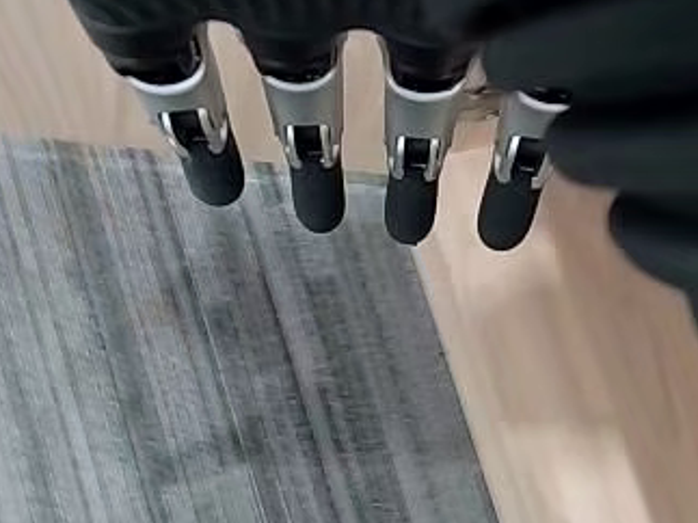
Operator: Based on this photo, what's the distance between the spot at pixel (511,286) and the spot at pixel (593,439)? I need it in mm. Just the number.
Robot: 145
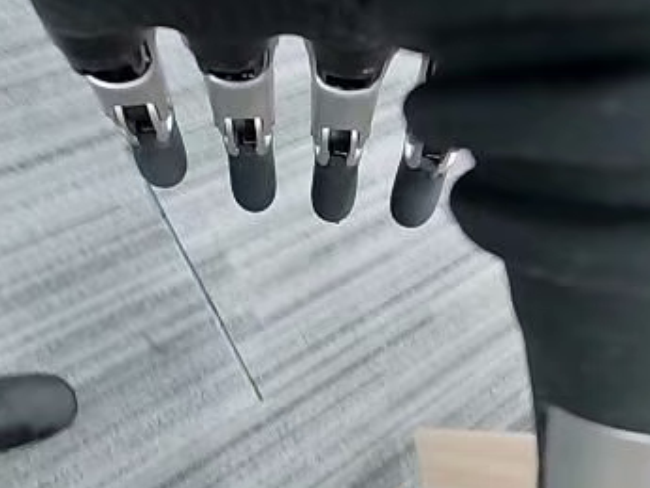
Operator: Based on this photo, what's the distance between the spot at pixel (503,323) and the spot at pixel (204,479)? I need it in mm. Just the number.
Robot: 446
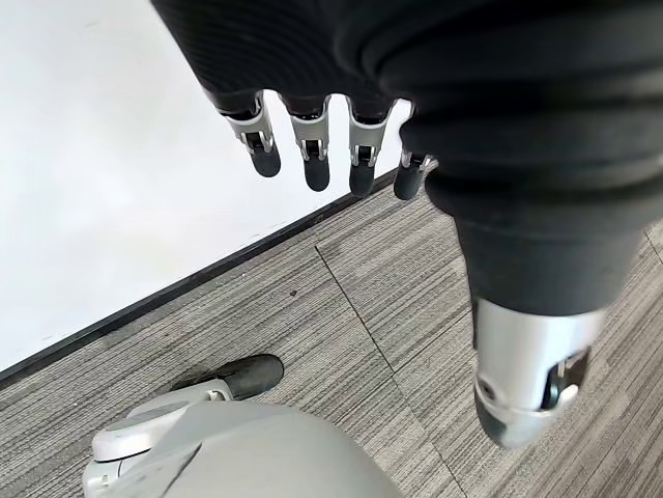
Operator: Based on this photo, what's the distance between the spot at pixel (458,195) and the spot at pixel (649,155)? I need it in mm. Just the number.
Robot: 29
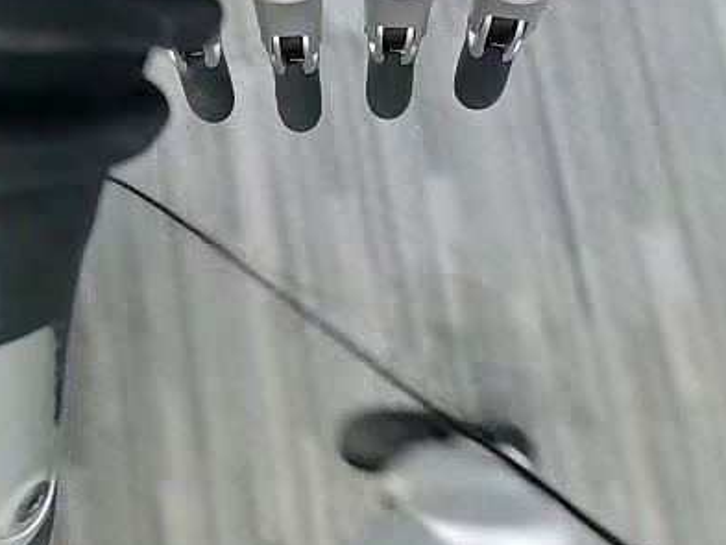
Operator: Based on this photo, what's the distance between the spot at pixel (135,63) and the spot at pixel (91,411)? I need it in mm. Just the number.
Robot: 681
